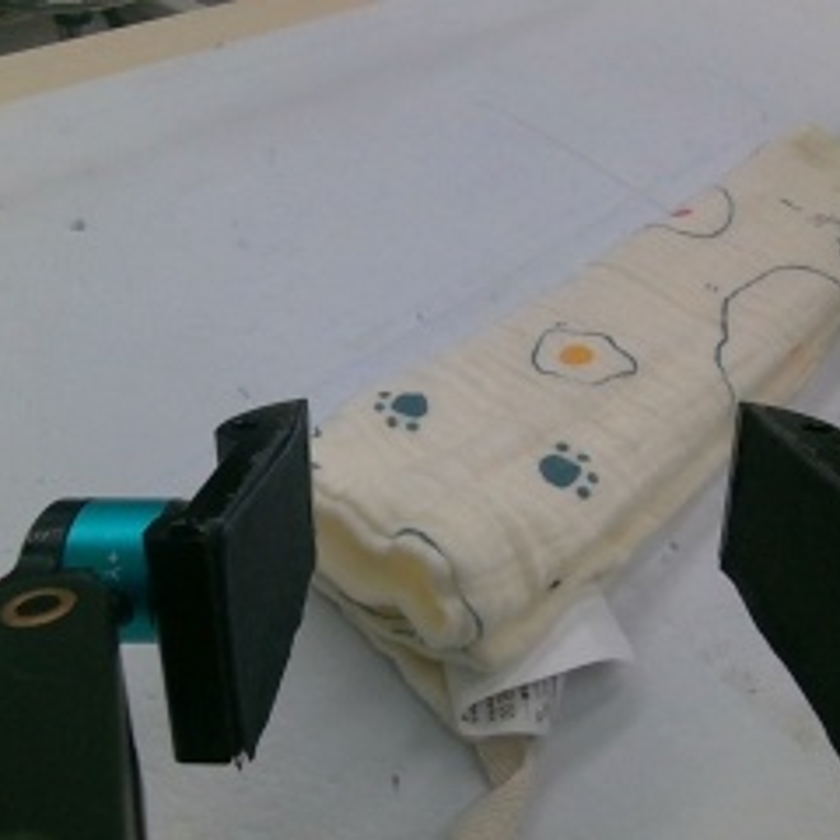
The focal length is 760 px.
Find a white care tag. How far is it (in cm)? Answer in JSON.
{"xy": [502, 701], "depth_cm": 16.7}
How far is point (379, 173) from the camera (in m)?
0.312
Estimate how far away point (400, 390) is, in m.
0.207
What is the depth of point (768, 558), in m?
0.097
